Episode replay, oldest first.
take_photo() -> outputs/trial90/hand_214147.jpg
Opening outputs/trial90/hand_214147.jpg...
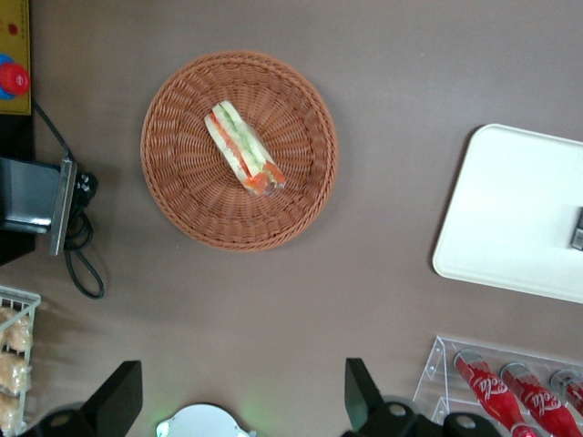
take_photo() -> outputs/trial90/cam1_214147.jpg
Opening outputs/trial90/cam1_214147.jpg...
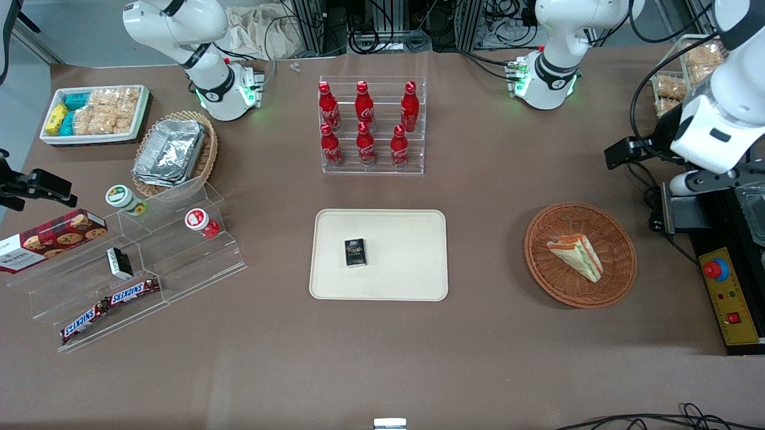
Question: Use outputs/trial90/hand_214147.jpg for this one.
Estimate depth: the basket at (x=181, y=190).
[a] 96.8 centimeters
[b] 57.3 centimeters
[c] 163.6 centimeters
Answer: [b]

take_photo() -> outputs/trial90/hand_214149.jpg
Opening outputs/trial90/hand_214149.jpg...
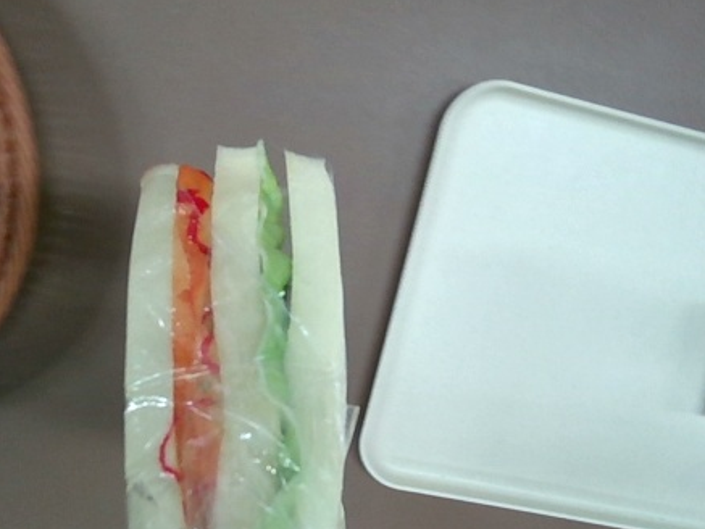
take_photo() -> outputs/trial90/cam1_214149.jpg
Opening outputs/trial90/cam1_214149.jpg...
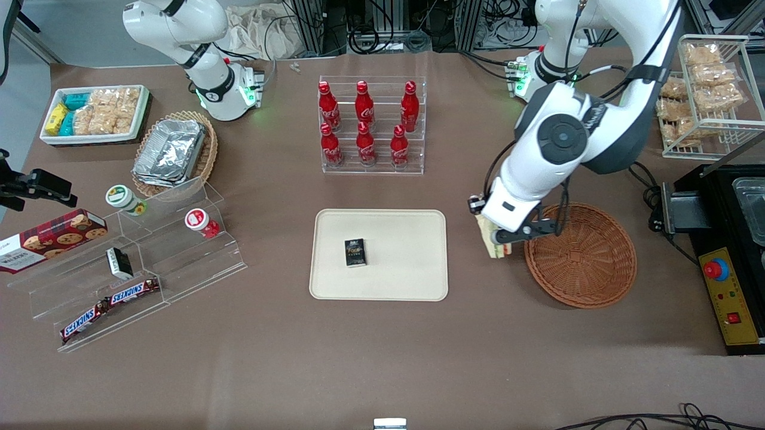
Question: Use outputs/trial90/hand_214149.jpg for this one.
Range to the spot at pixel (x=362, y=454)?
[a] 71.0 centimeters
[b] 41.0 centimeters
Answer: [b]

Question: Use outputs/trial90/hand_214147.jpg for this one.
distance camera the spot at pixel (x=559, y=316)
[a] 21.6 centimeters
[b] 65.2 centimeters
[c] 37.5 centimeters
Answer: [b]

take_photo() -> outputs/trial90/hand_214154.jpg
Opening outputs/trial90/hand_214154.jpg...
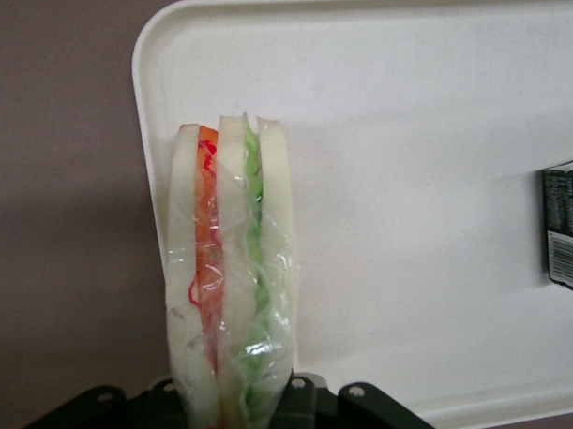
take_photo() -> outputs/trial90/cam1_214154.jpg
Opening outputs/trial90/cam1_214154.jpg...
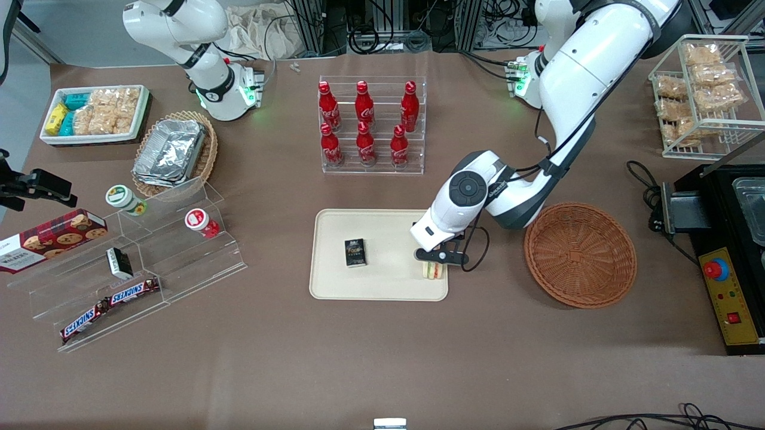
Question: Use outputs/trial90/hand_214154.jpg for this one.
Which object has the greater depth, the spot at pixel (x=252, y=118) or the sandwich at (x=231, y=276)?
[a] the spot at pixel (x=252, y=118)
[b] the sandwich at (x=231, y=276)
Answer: [a]

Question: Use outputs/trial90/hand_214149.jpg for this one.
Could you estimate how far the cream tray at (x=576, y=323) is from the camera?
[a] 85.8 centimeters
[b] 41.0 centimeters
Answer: [b]

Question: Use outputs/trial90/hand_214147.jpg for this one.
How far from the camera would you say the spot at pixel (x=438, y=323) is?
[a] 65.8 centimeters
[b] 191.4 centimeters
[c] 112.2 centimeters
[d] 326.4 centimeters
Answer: [a]

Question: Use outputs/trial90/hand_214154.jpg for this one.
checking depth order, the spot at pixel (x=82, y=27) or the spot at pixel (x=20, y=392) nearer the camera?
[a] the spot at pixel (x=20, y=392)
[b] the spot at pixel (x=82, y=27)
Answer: [b]

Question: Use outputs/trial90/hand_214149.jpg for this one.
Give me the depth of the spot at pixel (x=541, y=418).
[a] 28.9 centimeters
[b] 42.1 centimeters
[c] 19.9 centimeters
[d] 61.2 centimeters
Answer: [b]

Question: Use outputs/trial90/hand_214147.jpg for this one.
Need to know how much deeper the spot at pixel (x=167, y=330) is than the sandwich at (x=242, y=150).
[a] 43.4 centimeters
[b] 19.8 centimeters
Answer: [b]

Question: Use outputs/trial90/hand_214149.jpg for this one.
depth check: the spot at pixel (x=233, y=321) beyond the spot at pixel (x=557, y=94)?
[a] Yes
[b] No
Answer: [b]

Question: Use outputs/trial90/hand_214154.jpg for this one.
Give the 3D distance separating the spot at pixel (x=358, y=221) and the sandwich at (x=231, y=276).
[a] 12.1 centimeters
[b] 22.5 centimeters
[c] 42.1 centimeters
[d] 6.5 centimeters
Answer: [a]

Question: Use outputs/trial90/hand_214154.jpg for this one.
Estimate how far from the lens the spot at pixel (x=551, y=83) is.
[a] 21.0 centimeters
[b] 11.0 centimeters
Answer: [a]

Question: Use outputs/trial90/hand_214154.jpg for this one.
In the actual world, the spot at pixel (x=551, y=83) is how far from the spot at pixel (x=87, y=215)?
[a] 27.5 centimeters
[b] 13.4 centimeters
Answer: [a]

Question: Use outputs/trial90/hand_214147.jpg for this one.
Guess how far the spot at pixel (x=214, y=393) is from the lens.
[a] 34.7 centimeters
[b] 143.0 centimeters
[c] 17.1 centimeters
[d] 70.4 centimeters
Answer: [d]

